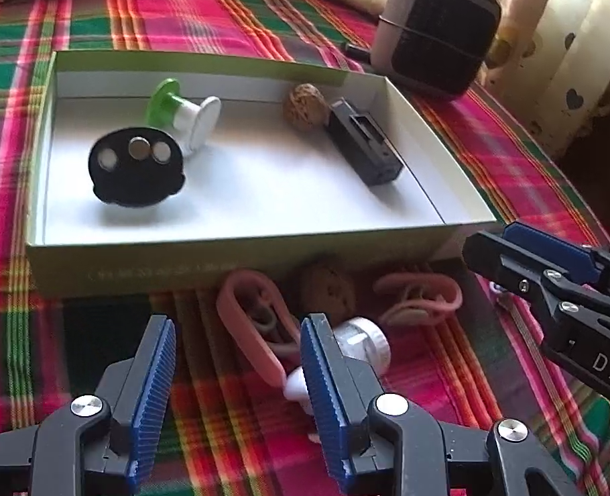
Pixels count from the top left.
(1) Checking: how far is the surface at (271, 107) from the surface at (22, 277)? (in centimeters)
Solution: 19.7 centimeters.
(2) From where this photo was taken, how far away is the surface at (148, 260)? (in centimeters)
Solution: 14.1 centimeters.
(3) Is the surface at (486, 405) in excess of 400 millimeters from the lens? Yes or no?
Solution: No.
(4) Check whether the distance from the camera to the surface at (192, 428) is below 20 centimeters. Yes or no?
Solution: Yes.
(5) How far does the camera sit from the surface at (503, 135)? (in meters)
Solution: 0.428 meters.
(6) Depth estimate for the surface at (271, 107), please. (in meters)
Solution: 0.275 meters.
